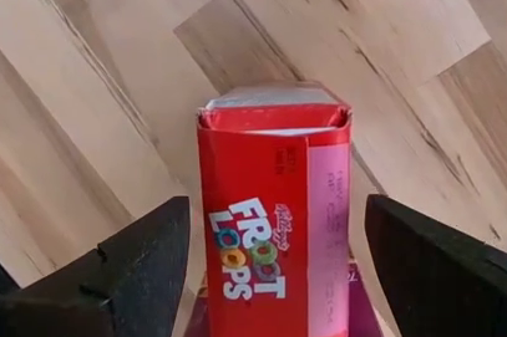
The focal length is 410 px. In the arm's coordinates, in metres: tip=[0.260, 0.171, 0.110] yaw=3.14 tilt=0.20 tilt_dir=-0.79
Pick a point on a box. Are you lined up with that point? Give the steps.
Box: at (274, 128)
Where the gripper would land: (282, 210)
Gap right in the image ≈ -0.002 m
Gap up in the image ≈ 0.023 m
Image right, in the arm's axes = (cos(yaw), sin(yaw)) = (cos(3.14), sin(3.14)) = (-1.000, 0.002)
Image up, in the arm's axes = (-sin(yaw), cos(yaw)) = (-0.002, -1.000)
Move = gap right × image right + gap up × image up = -0.002 × (-1.000, 0.002) + 0.023 × (-0.002, -1.000) = (0.002, -0.023) m
Goal = tip + move = (0.260, 0.171) + (0.002, -0.023) = (0.262, 0.148) m
Distance to move = √(0.002² + (-0.023)²) = 0.023 m
Lined up (within 0.02 m)? 0.023 ≥ 0.02, so no
